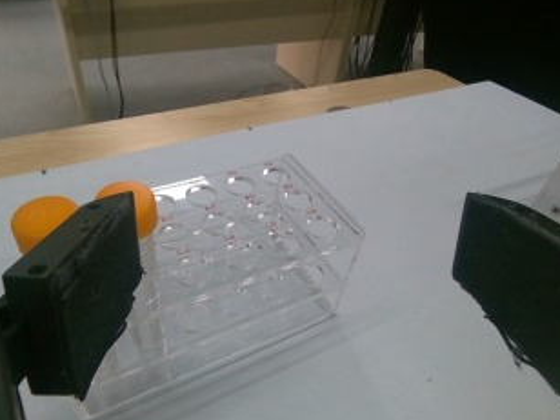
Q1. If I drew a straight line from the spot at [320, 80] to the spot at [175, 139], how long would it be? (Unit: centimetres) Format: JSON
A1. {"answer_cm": 165.4}

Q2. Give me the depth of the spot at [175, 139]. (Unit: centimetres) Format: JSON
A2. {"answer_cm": 41.9}

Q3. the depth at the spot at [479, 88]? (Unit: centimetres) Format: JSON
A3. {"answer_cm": 56.7}

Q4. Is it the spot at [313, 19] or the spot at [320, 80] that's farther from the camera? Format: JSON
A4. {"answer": "spot at [320, 80]"}

